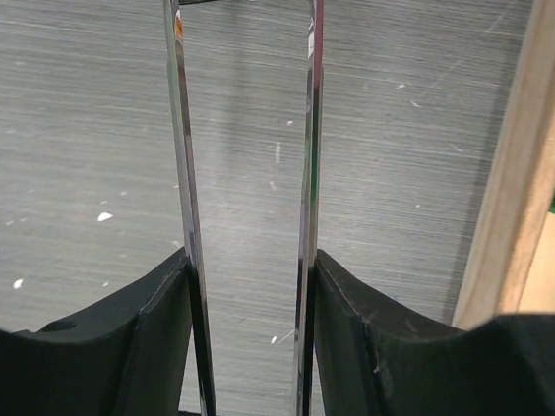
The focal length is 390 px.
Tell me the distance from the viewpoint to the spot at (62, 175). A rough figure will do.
303 millimetres
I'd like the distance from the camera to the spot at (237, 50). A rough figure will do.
283 millimetres
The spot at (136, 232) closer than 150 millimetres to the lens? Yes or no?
No
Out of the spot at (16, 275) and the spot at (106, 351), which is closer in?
The spot at (106, 351)
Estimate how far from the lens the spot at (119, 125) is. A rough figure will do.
294 millimetres
